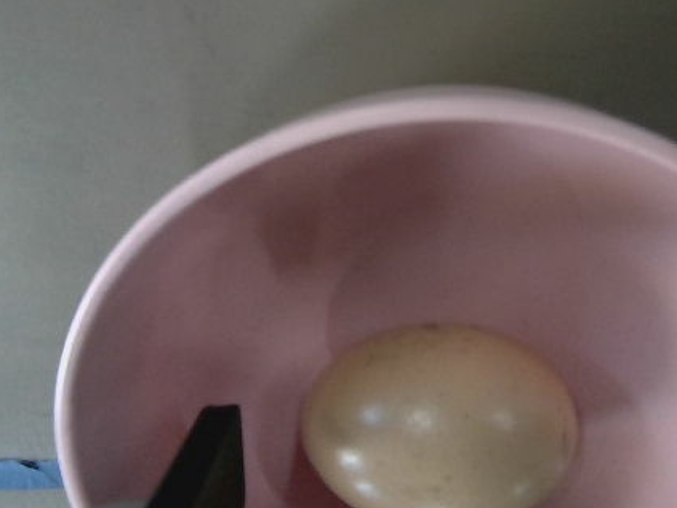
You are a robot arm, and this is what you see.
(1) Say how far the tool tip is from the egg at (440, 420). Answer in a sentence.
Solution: The straight-line distance between the gripper tips and the egg at (440, 420) is 13 millimetres.
